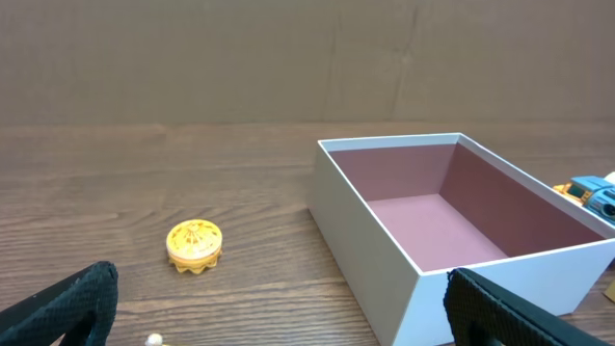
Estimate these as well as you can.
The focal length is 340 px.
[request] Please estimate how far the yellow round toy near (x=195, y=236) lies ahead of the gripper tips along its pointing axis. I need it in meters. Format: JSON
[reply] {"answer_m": 0.184}
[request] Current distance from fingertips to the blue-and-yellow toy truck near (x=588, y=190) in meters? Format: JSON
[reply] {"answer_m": 0.440}
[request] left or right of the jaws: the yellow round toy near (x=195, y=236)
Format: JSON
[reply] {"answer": "left"}
